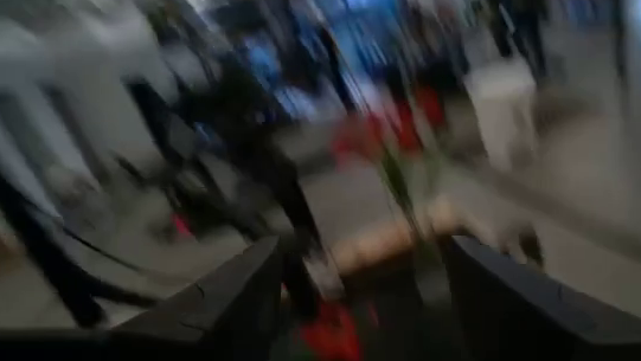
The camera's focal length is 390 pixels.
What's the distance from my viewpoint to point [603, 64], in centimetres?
Roughly 398.6 centimetres from the viewpoint.
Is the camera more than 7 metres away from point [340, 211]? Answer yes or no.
no
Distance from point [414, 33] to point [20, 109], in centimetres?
489.7 centimetres or so.
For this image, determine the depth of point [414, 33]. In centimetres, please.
Roughly 459.7 centimetres.
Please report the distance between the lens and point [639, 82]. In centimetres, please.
353.9 centimetres, roughly.
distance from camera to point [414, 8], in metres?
It's about 4.515 metres away.
